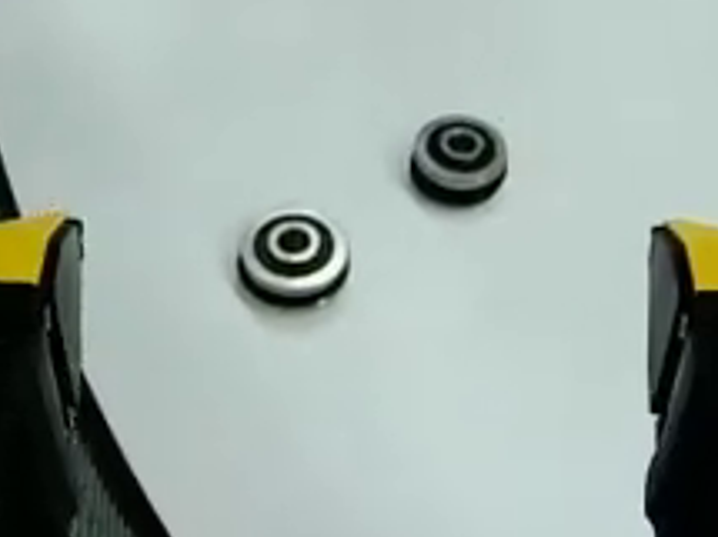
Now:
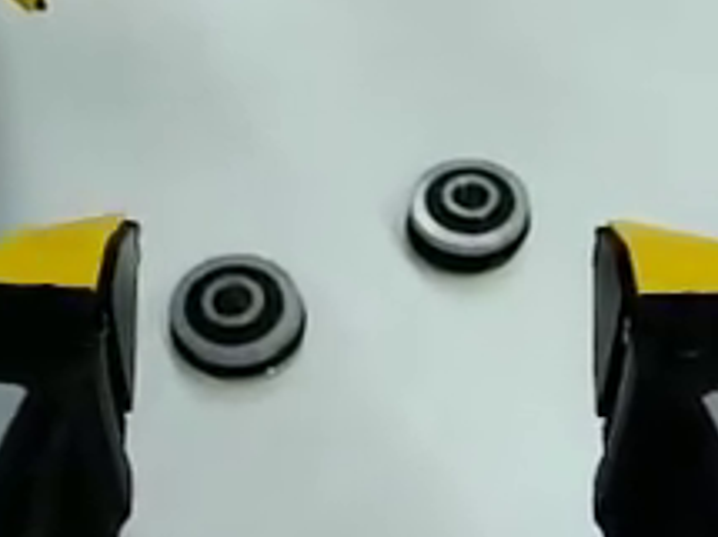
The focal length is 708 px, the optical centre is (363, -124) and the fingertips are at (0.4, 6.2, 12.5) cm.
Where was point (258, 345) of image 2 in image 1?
[315, 277]
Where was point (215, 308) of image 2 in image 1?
[279, 247]
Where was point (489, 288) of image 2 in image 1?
[480, 218]
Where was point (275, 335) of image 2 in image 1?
[329, 267]
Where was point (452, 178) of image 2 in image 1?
[446, 130]
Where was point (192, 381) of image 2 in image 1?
[256, 312]
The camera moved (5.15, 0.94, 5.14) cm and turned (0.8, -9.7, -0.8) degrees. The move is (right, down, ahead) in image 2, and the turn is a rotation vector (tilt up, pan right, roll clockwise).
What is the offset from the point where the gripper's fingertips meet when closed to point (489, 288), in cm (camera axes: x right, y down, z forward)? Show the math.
In image 1: (480, 218)
Lens distortion: significant, but it mostly cancels in the depth
Without the rotation = (480, 218) rotated by (-0.8, 9.7, 0.8) degrees = (604, 248)
Disparity in x = 604 - 489 = 115 px
Pixels from centre = 604 - 363 = 241 px
Depth = (focal length * move right - pixels from centre * move ahead) / disparity = (708 * 5.15 - 241 * 5.14) / 115 = (3646.2 - 1238.74) / 115 = 2407.46 / 115 = 20.9 cm
Right of the camera ~ 4.3 cm
Down from the camera ~ 14.0 cm
Offset = (right, down, depth) - fingertips = (4.3, 14.0, 20.9) - (0.4, 6.2, 12.5) = (3.9, 7.8, 8.4) cm
Between the fingers? no
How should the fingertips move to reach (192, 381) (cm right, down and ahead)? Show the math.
In image 1: (256, 312)
Lens distortion: too large to triangulate
Depth by eye ~ 17.6 cm
Right of the camera ~ -5.4 cm
Down from the camera ~ 15.9 cm
Offset = (right, down, depth) - fingertips = (-5.4, 15.9, 17.6) - (0.4, 6.2, 12.5) = (-5.8, 9.7, 5.1) cm
Between the fingers? no
